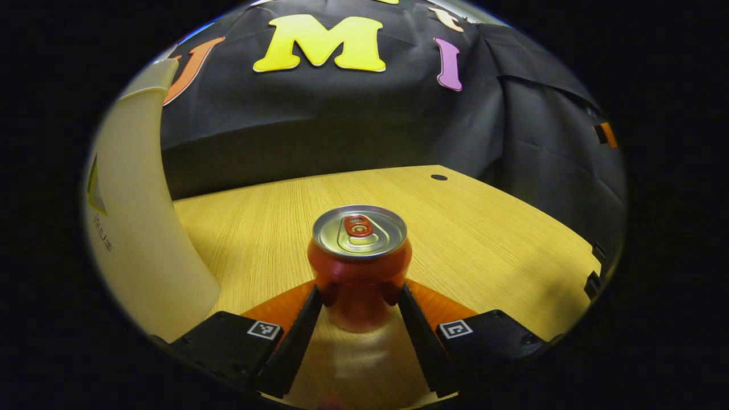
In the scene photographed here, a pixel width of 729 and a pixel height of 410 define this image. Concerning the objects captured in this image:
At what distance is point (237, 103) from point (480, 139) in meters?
0.87

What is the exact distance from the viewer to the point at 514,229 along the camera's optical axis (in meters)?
0.26

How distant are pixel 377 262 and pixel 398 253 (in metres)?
0.01

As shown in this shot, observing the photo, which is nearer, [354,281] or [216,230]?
[354,281]

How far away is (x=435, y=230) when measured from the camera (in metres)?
0.27

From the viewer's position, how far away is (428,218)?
0.30 meters

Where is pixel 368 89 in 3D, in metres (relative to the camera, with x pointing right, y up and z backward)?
(0.012, 0.366, -0.382)

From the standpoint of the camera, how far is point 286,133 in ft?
1.26

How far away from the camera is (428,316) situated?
3.28 inches

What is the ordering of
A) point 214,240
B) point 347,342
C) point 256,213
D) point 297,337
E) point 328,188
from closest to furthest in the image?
point 297,337
point 347,342
point 214,240
point 256,213
point 328,188

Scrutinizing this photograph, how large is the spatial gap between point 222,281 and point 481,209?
18.64 inches

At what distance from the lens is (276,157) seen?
1.350 ft

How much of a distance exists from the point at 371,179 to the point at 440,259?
0.32 meters

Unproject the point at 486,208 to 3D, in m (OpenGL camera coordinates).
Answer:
(0.272, 0.006, -0.340)

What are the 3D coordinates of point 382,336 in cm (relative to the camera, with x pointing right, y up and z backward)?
(1.6, -12.0, -11.8)

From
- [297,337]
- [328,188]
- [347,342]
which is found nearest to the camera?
[297,337]

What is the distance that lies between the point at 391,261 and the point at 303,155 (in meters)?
0.44

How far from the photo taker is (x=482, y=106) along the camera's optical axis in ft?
1.73

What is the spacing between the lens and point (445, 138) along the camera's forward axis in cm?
57.8

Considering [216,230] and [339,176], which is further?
[339,176]

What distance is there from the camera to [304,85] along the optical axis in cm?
32.7

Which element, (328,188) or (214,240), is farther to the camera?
(328,188)

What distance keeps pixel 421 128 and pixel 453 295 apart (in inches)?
21.92
